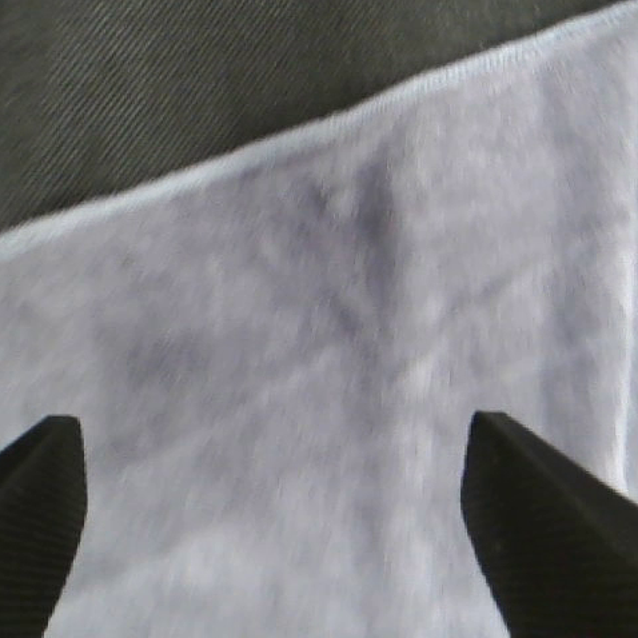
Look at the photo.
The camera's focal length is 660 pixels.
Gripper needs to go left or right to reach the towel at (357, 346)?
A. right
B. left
A

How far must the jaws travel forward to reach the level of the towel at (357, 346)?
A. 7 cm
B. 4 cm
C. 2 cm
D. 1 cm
A

